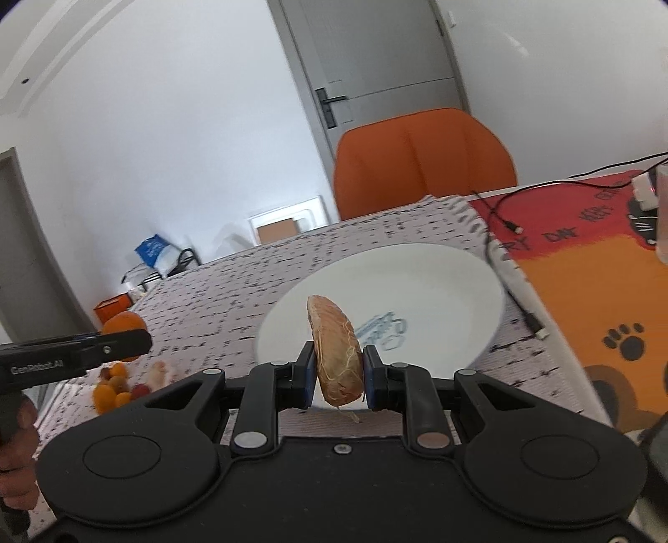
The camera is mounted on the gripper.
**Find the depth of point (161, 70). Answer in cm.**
It's about 137.0 cm away.

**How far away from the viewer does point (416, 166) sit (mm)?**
Around 777 mm.

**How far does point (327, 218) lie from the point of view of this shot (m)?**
Depth: 1.816 m.

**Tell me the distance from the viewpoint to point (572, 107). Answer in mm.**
Around 629 mm.

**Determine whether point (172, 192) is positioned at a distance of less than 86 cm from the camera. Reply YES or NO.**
NO

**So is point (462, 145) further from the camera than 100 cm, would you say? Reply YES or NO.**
NO

